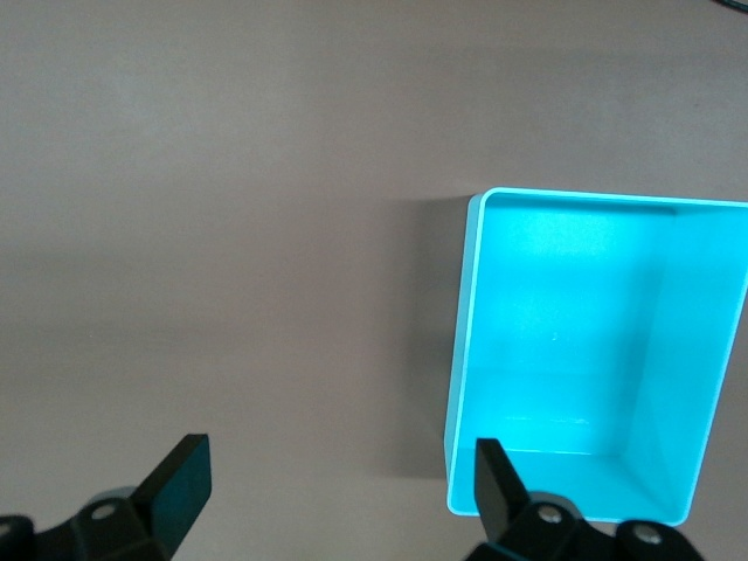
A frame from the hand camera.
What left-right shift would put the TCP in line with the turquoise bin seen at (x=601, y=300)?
263 mm right
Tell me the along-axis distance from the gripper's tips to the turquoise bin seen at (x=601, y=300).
336 mm
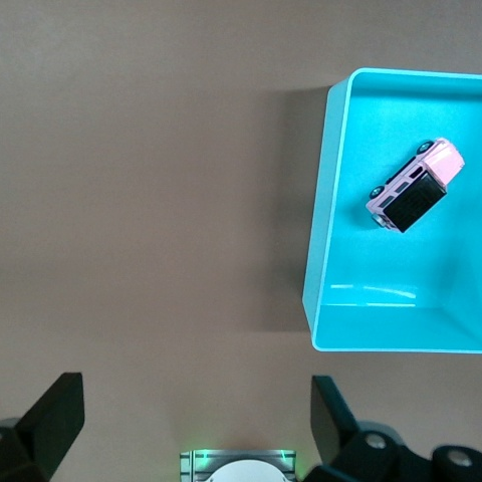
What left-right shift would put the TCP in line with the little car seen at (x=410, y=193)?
236 mm right
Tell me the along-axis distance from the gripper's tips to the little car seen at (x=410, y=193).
313 mm
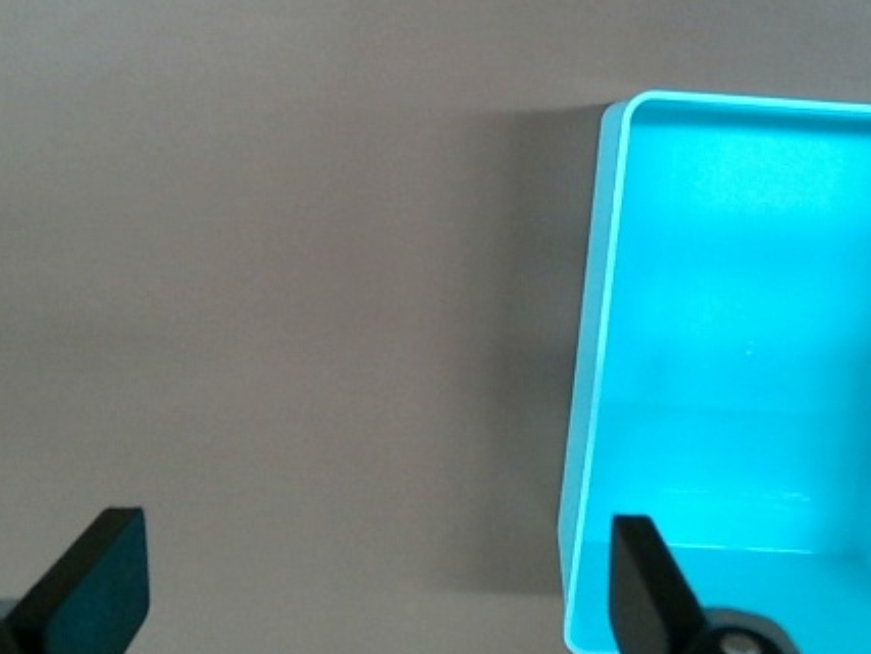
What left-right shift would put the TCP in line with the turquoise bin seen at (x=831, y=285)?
267 mm right
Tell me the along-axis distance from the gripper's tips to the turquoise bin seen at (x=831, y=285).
342 mm
